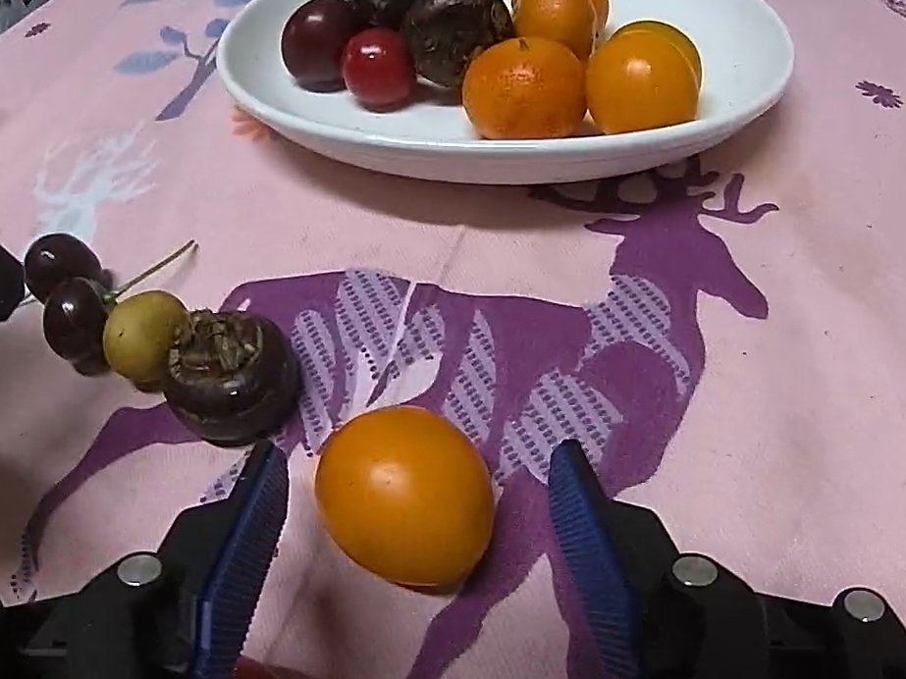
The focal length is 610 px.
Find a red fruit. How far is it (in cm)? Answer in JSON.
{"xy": [375, 65], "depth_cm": 22.3}
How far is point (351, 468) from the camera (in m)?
0.114
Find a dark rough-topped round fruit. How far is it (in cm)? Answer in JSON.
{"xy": [456, 20], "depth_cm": 20.3}
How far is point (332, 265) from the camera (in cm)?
18.7
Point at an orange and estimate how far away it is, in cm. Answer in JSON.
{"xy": [402, 485], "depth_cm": 10.9}
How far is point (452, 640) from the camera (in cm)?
11.4
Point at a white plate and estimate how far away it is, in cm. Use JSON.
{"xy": [746, 47], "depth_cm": 22.5}
